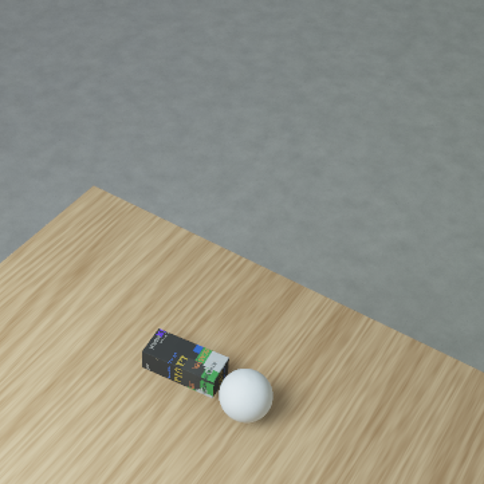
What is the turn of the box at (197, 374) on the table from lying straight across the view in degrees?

25 deg.

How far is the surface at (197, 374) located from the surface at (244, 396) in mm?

78 millimetres.

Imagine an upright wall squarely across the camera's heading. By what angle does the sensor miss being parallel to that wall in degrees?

44 deg.

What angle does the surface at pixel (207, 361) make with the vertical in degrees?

90 deg.

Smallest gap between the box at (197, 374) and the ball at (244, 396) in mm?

10 millimetres.

